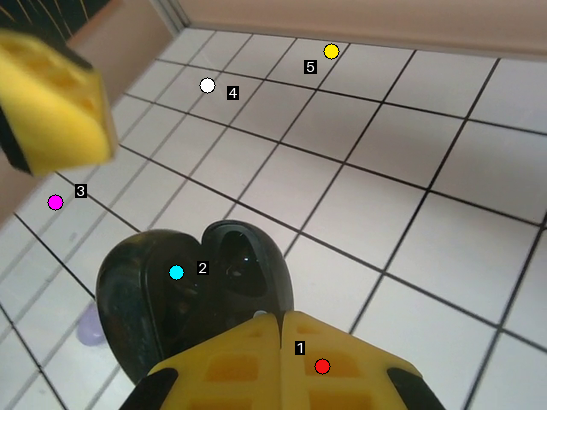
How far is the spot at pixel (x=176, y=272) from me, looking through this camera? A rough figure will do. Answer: Relative to the camera, the spot at pixel (x=176, y=272) sits at a depth of 85 mm.
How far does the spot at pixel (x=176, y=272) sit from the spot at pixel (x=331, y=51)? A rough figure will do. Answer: The distance of the spot at pixel (x=331, y=51) from the spot at pixel (x=176, y=272) is about 508 mm.
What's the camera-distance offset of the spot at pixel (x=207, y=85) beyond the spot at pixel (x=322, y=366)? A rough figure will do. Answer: The offset in depth of the spot at pixel (x=207, y=85) relative to the spot at pixel (x=322, y=366) is 514 mm.
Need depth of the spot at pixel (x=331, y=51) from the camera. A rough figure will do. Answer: The distance between the lens and the spot at pixel (x=331, y=51) is 510 mm.
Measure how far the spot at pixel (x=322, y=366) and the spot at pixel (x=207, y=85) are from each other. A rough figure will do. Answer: The real-world distance between the spot at pixel (x=322, y=366) and the spot at pixel (x=207, y=85) is approximately 584 mm.
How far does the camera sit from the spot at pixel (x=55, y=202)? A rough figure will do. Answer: From the viewpoint of this photo, the spot at pixel (x=55, y=202) is 574 mm away.
